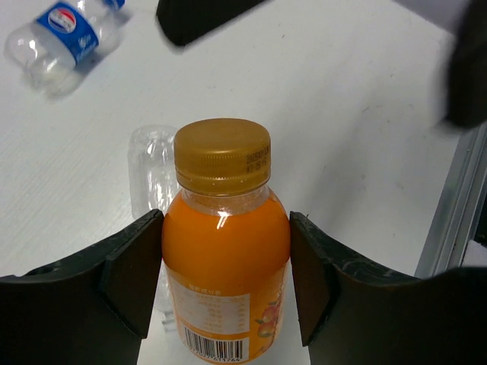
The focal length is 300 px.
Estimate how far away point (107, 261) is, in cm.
8.4
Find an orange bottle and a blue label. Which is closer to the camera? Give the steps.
Orange bottle: at (225, 231), depth: about 11.7 cm
Blue label: at (62, 19), depth: about 32.4 cm
Comparison: 11.7 < 32.4
Closer to the camera: orange bottle
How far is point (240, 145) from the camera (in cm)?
11.1
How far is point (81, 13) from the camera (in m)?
0.339
